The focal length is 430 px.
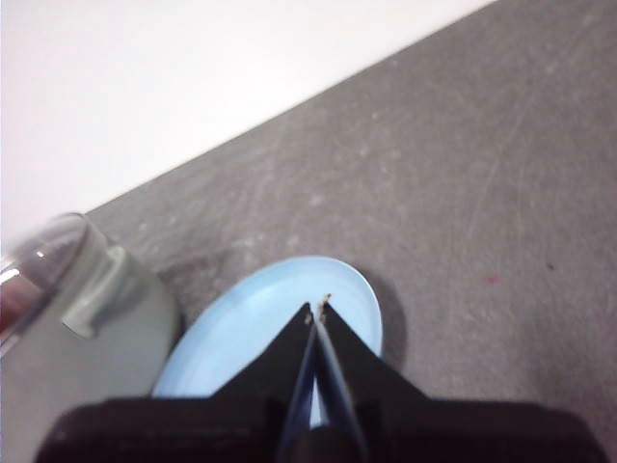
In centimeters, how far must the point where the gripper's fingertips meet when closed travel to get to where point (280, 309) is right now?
26.1

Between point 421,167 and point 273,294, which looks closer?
point 273,294

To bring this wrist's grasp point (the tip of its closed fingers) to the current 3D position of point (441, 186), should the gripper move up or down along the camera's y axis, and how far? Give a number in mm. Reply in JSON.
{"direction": "up", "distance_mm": 67}

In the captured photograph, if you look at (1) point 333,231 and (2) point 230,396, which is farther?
(1) point 333,231

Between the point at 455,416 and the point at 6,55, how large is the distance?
0.978m

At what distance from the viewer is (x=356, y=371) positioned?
0.291 ft

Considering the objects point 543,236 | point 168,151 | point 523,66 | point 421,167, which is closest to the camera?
point 543,236

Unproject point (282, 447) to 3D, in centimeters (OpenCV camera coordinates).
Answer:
(-0.6, 3.7, 7.4)

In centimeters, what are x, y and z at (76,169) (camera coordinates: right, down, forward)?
(-50.8, -12.9, 92.7)

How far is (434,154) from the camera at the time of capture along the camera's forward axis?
449mm

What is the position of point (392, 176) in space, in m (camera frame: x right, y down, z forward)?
(0.081, -0.058, 0.461)

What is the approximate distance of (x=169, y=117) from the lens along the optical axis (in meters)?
0.835

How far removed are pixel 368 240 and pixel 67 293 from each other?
249mm

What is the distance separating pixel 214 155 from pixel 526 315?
66.5cm

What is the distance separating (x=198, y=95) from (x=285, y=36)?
198 mm

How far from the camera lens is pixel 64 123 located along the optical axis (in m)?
0.858

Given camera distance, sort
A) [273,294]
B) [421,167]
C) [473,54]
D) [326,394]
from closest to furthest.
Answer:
[326,394]
[273,294]
[421,167]
[473,54]

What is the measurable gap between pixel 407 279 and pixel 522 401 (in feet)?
0.413

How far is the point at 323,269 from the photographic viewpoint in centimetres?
37.5

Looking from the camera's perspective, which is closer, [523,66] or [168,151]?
[523,66]

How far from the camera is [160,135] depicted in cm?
86.2

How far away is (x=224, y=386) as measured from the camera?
0.272ft

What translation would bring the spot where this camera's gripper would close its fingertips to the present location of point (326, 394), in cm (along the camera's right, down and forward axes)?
(0.3, 1.4, -2.7)

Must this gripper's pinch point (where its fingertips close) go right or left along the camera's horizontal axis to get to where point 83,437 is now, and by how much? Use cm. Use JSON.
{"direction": "left", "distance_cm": 2.8}

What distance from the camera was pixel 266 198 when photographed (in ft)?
1.895

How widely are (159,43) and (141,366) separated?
1.958 ft

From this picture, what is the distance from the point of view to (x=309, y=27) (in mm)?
717
